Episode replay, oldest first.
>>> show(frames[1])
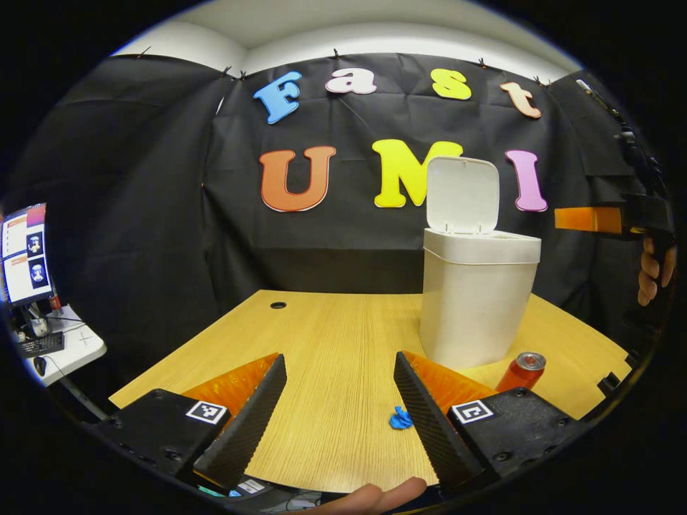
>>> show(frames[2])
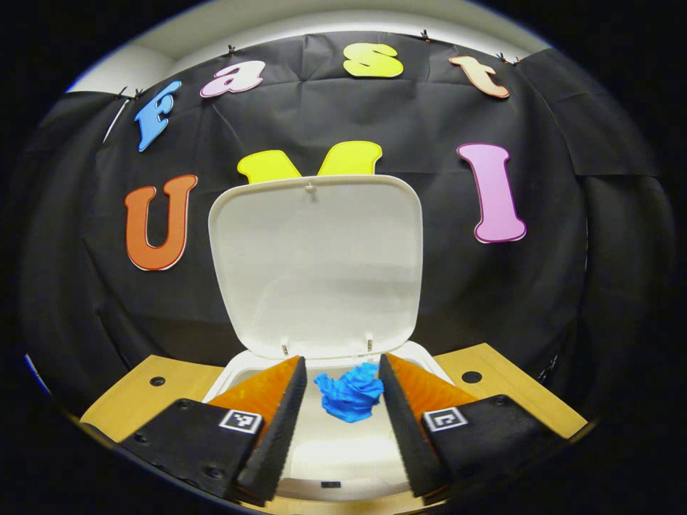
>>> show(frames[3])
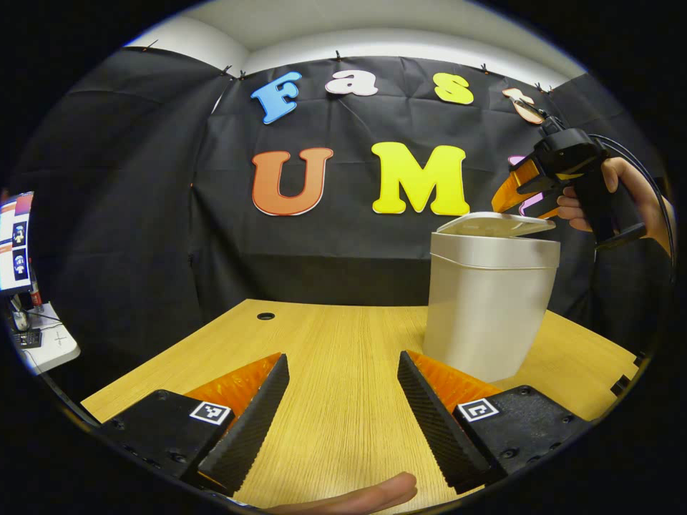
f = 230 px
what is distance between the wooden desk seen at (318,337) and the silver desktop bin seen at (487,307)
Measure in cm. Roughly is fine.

Around 38 centimetres.

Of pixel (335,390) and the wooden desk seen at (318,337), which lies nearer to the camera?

Pixel (335,390).

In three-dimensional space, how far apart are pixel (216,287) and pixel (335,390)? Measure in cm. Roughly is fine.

Around 68 centimetres.

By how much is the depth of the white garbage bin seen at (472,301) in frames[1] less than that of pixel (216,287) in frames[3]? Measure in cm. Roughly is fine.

47 centimetres.

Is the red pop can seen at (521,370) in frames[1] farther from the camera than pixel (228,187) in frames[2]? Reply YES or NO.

NO.

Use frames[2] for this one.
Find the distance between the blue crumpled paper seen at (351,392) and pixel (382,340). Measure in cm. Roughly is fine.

Around 10 centimetres.

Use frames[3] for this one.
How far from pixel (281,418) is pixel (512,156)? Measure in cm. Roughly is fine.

Around 112 centimetres.

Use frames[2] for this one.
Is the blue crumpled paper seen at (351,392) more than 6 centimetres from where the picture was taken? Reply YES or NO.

YES.

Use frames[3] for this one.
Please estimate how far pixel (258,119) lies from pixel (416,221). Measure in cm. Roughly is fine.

Around 77 centimetres.

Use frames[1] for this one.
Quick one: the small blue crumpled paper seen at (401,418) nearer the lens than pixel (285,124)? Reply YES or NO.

YES.

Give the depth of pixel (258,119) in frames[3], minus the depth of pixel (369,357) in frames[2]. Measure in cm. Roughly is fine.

53 centimetres.

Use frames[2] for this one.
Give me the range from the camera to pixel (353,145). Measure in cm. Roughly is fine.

Around 48 centimetres.

